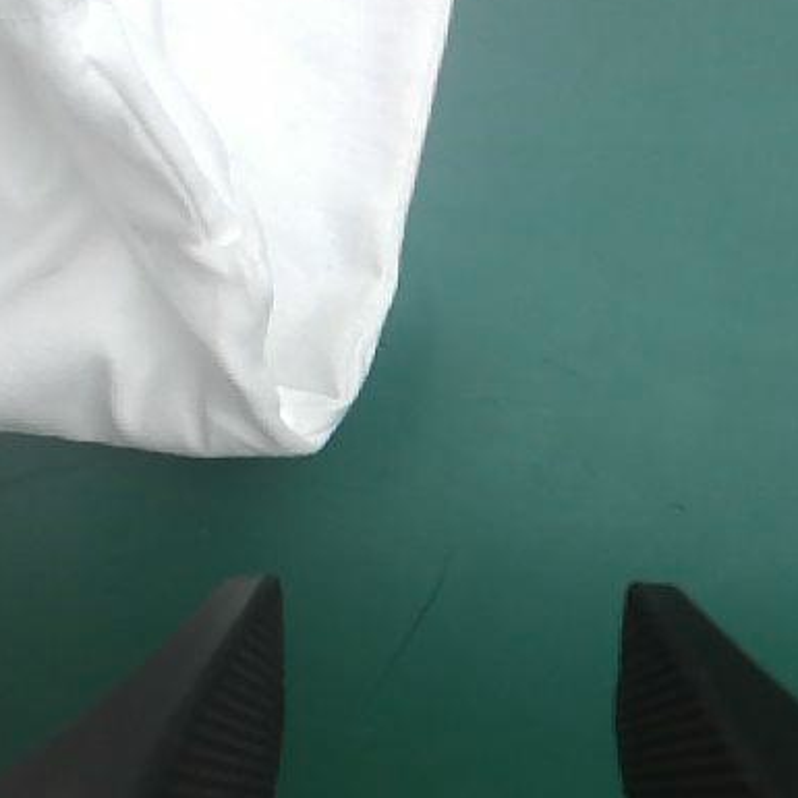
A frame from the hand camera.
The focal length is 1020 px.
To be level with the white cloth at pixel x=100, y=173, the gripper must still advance 72 millimeters.
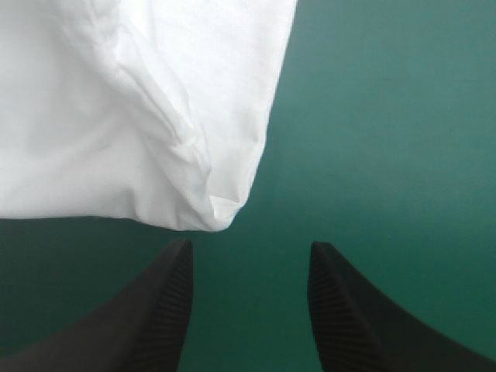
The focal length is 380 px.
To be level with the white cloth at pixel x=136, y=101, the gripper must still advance 16 millimeters.
